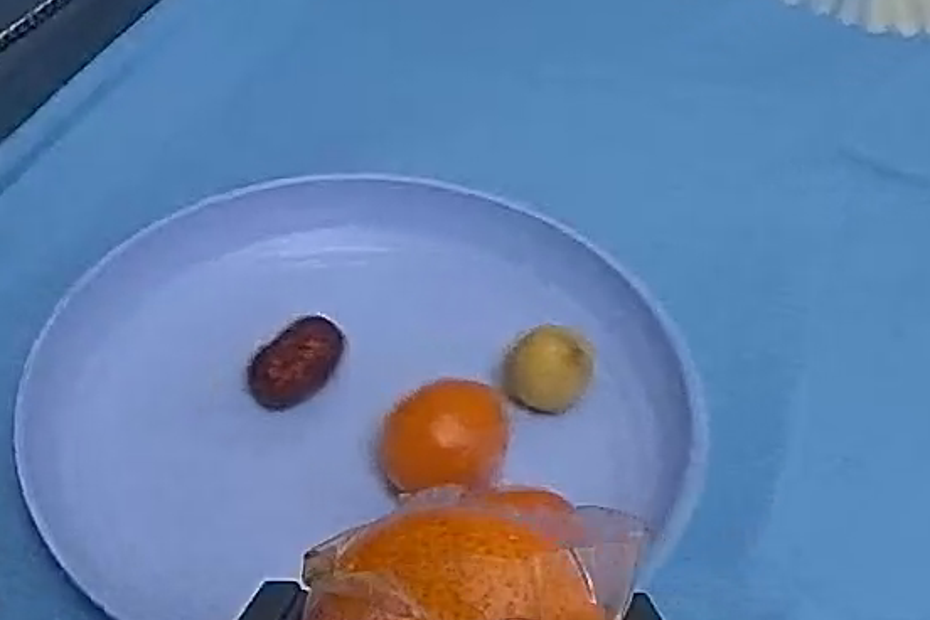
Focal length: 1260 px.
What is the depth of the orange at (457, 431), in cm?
35.2
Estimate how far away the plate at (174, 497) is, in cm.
38.0
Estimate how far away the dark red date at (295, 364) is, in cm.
39.3
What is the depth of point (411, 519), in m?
0.134
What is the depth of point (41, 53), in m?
0.493
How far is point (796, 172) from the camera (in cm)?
49.5
